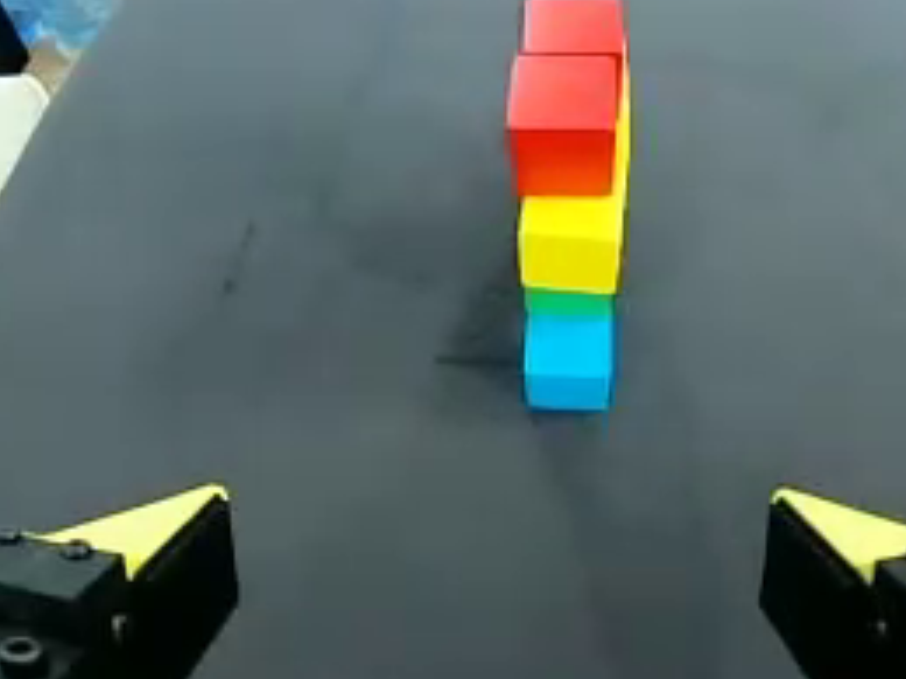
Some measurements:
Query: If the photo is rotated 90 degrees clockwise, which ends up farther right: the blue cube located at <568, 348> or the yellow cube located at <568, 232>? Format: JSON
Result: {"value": "the yellow cube"}
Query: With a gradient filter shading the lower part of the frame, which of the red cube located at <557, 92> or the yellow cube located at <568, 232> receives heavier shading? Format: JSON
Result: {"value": "the yellow cube"}
